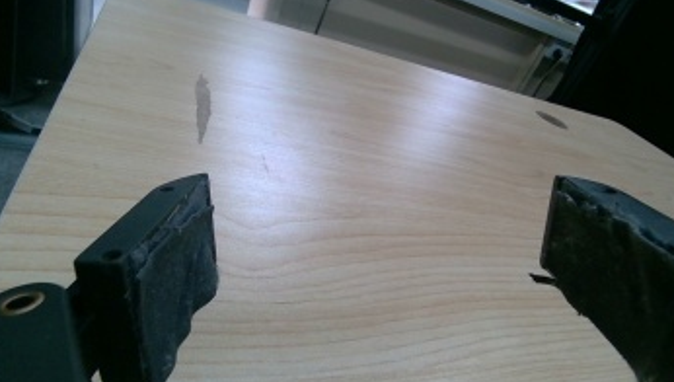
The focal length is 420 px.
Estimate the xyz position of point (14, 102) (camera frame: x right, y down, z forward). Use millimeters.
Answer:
(-835, -230, 1087)

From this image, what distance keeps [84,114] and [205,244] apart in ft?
0.541

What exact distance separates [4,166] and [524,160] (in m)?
1.064

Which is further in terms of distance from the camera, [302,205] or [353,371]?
[302,205]

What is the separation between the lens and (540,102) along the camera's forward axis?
2.140 ft

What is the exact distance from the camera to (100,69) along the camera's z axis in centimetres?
25.2

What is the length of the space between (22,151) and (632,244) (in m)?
1.221

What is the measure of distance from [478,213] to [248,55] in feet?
0.742

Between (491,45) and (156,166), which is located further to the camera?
(491,45)

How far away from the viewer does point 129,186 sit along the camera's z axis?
18.3 centimetres

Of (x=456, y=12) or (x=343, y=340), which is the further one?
(x=456, y=12)

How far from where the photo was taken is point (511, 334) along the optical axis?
19.2 centimetres

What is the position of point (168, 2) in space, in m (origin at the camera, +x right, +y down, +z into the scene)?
(-0.157, -0.175, 0.392)

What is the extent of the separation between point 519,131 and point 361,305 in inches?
14.69

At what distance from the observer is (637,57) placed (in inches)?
33.04

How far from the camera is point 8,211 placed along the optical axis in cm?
15.0

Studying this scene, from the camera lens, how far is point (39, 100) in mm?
1134

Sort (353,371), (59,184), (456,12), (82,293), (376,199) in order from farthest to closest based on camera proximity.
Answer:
(456,12)
(376,199)
(59,184)
(353,371)
(82,293)

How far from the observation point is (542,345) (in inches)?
7.60

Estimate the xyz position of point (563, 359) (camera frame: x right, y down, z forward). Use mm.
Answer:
(103, 76, 190)

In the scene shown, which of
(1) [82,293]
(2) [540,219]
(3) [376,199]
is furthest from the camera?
(2) [540,219]

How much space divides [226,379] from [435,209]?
0.551 feet

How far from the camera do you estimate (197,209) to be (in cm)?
8.7
